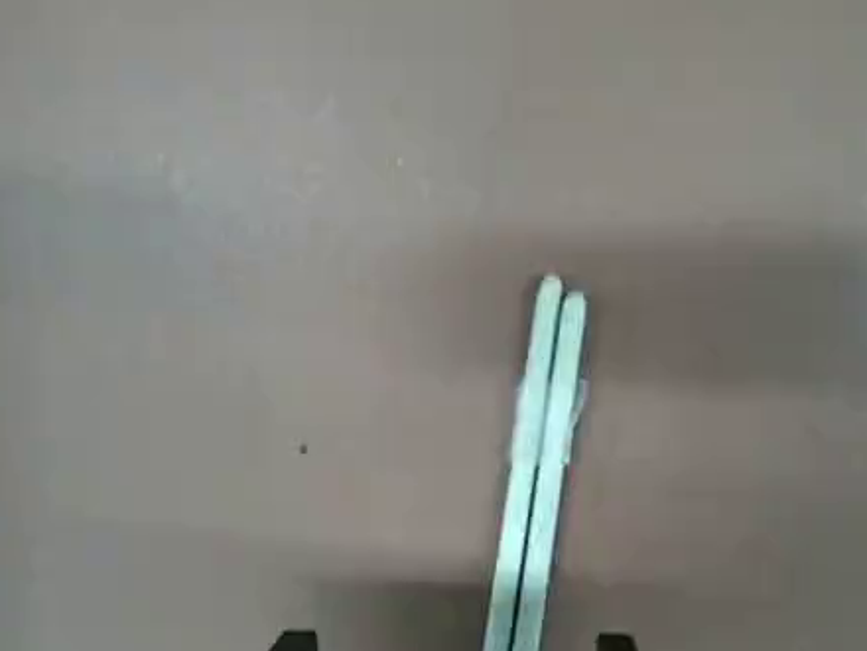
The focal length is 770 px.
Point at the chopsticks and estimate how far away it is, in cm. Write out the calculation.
Pixel: (527, 567)
Opposite edges: (491, 576), (549, 585)
Span in pixels = √((549 − 491)² + (585 − 576)²) = 59 px
Actual span ≈ 1.4 cm
Distance from the camera = focal length × actual span / span in pixels = 770 × 1.4 / 59 = 18.3 cm
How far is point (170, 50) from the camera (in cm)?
16.2
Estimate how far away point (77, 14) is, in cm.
16.2
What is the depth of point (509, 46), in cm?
15.7
